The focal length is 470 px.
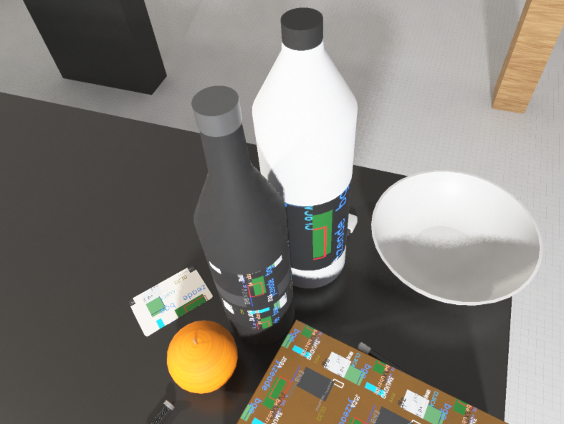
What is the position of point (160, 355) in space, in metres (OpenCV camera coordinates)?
(-0.132, 0.156, 0.507)

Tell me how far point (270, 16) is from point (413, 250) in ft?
6.305

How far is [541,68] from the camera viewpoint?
154.0cm

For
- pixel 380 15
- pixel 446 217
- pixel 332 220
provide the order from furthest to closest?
1. pixel 380 15
2. pixel 446 217
3. pixel 332 220

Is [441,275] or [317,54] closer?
[317,54]

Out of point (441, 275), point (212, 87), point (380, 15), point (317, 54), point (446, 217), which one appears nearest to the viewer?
point (212, 87)

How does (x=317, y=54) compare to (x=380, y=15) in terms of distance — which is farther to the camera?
(x=380, y=15)

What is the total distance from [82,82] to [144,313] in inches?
68.06

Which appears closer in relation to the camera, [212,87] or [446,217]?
[212,87]

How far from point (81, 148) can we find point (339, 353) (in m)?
0.515

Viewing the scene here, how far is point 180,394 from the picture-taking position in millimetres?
479

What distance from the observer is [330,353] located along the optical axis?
43.3cm

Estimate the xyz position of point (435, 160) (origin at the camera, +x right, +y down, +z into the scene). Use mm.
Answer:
(521, -175, 1580)

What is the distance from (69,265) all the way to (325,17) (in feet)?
6.305

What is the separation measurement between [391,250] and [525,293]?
0.905m

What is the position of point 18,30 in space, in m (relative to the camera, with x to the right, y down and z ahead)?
(-1.283, -0.885, 2.274)

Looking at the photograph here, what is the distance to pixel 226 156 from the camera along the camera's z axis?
1.024ft

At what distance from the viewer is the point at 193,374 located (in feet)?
1.431

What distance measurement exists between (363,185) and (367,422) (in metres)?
0.326

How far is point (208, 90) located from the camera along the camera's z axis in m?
0.300

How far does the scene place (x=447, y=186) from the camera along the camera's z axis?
1.916 feet

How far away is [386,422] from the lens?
0.394m

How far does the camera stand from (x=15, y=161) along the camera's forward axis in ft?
2.325
